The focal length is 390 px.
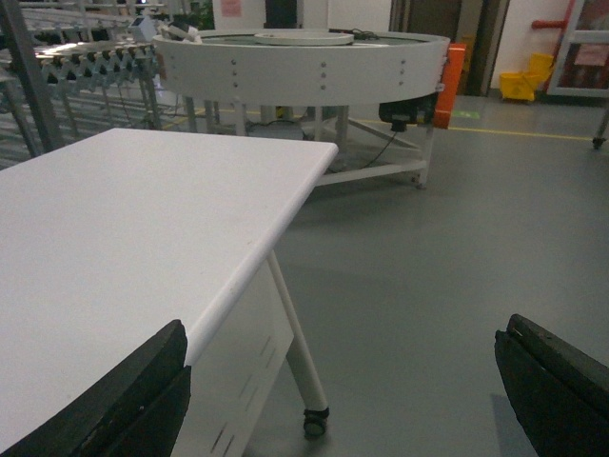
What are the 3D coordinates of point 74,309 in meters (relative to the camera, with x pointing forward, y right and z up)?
(0.336, -0.210, -0.064)

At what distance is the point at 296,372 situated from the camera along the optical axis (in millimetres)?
937

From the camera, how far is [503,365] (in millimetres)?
103

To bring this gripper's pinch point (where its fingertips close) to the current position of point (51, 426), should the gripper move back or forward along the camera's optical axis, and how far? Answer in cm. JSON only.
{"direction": "back", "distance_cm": 3.6}

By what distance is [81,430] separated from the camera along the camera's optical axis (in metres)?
0.063

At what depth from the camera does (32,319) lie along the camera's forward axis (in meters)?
0.326

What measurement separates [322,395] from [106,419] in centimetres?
99.2

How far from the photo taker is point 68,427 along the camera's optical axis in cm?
6.4

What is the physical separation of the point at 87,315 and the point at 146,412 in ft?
0.982

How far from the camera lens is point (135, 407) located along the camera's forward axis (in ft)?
0.244

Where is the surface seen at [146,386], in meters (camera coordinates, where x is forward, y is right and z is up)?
(0.078, -0.034, -0.030)

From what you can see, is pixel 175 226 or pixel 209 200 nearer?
pixel 175 226

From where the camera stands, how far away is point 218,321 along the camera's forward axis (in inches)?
13.20

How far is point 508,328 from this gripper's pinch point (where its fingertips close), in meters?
0.042

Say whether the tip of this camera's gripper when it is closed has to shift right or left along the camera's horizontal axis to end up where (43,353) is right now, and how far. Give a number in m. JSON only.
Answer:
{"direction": "left", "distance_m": 0.217}

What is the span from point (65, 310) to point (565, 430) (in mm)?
372

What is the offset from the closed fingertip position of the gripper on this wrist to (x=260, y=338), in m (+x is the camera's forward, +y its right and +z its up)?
(0.611, -0.107, -0.165)

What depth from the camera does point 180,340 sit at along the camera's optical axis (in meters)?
0.096

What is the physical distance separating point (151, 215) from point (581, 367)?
490mm

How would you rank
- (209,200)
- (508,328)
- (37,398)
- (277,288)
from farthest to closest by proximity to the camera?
(277,288) > (209,200) > (37,398) > (508,328)

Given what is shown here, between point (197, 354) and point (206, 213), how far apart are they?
22.5cm

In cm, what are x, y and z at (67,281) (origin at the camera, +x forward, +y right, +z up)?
(37.1, -23.9, -4.3)

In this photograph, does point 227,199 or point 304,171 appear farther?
point 304,171

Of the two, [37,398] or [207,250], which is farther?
[207,250]

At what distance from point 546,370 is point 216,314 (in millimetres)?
287

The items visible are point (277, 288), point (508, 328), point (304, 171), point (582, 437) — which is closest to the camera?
point (582, 437)

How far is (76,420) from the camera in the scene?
0.065 meters
